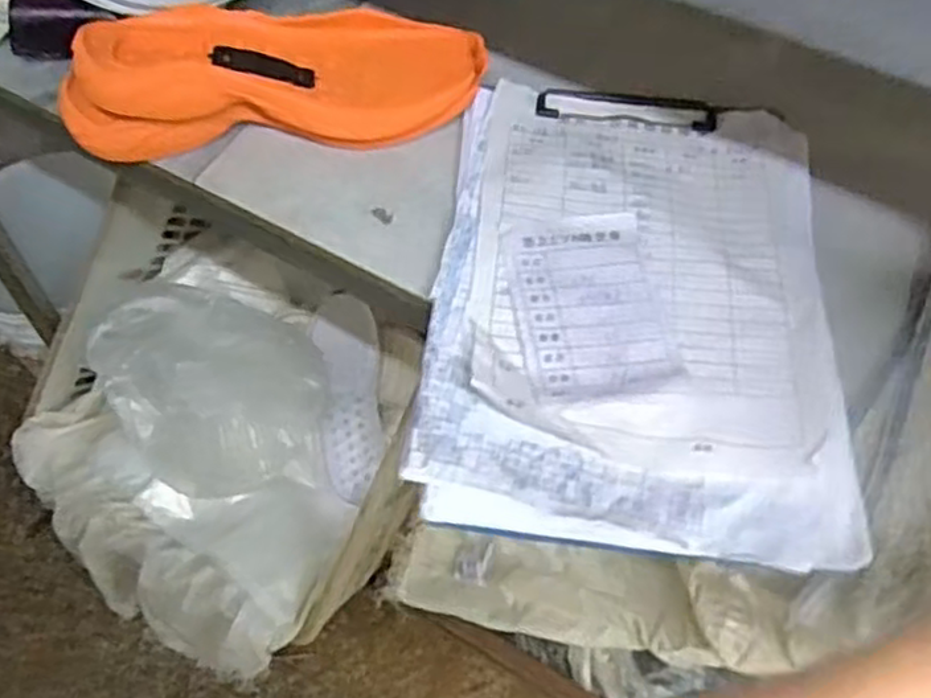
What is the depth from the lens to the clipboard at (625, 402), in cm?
50.1
